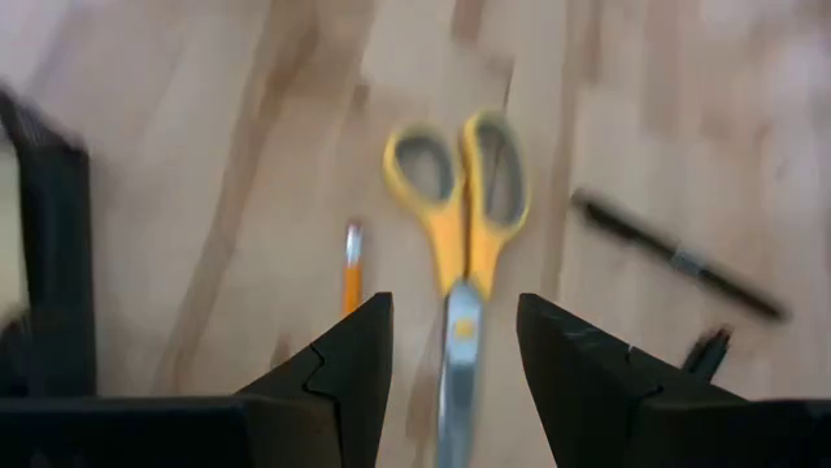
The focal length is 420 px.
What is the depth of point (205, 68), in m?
0.209
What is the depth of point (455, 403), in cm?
19.0
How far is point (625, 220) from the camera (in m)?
0.234
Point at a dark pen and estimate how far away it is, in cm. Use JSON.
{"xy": [607, 216], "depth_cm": 23.1}
